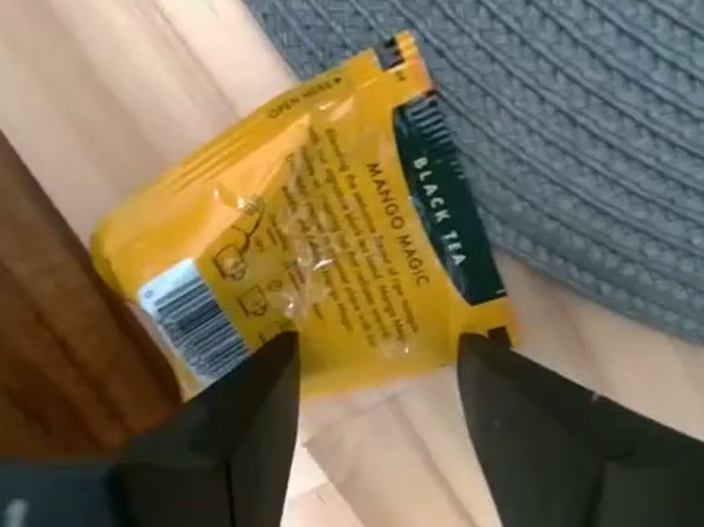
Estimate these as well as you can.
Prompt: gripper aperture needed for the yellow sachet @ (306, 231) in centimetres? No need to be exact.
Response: 6 centimetres

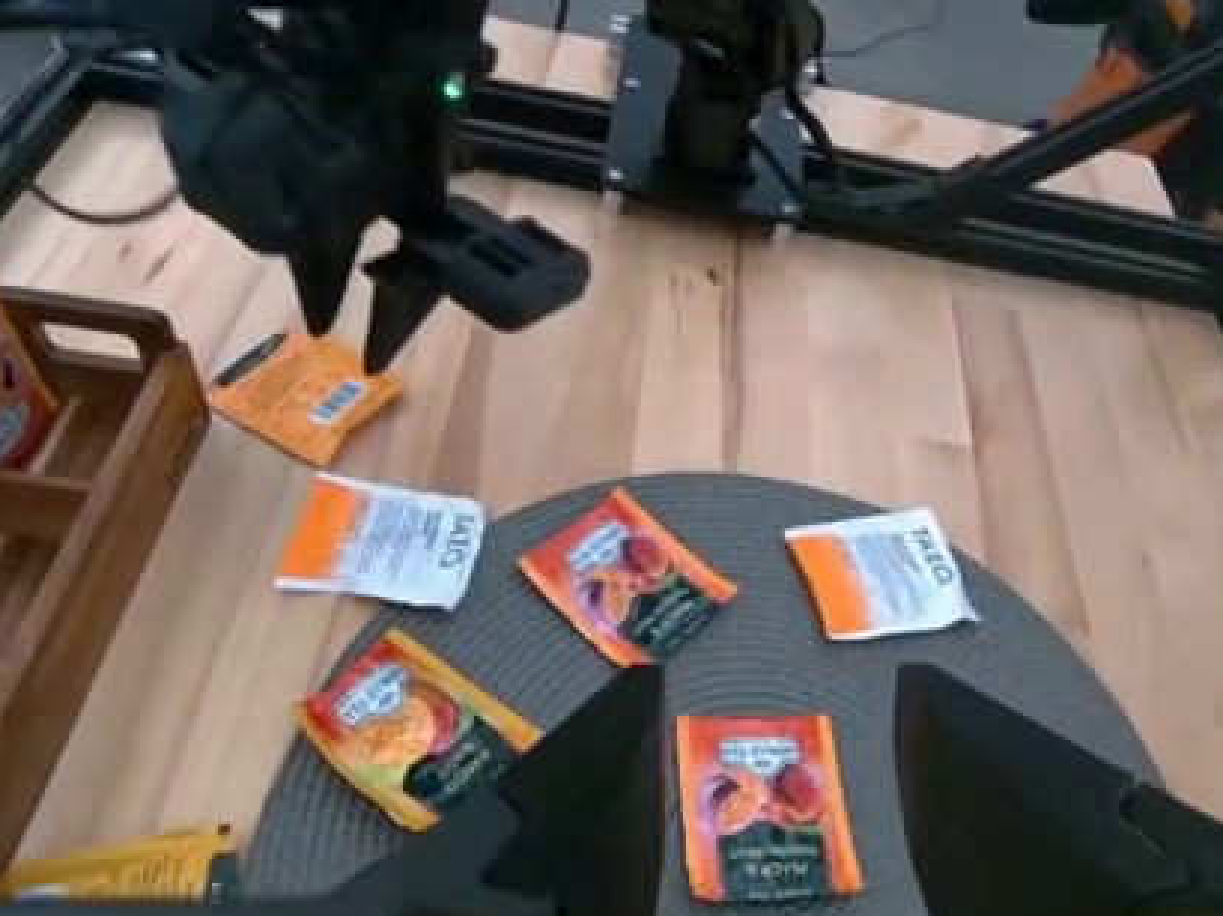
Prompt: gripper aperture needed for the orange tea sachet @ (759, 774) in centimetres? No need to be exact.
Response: 6 centimetres

